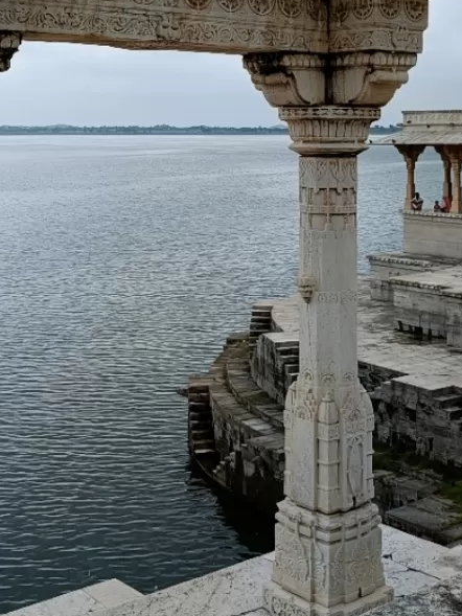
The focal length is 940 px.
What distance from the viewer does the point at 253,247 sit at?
47.1m

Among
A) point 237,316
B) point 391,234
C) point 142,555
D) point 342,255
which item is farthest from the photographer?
point 391,234

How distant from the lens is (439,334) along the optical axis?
19529 mm

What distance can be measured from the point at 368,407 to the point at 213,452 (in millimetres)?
11332

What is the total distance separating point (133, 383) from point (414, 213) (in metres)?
9.27

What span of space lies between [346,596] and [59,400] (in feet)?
50.7

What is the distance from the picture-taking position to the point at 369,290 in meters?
24.0

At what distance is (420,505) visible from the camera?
46.5ft

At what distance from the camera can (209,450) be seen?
1793cm

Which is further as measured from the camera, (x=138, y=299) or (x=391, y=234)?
(x=391, y=234)

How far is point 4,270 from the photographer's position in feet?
135

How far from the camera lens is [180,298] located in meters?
33.5

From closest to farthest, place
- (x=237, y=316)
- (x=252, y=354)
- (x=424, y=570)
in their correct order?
(x=424, y=570) → (x=252, y=354) → (x=237, y=316)

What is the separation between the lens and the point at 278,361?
17990mm

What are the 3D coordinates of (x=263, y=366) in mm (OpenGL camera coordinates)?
(636, -1089, -18816)

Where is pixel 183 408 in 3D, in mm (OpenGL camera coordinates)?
(-1046, -2123, -21188)

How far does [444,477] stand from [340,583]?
29.1ft

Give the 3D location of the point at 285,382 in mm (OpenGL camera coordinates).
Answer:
(979, -1280, -17381)

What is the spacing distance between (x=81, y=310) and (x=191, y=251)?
15.2 metres

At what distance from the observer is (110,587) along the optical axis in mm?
8426

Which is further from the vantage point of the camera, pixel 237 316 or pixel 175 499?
pixel 237 316

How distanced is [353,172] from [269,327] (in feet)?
47.5

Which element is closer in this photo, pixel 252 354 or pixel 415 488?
pixel 415 488
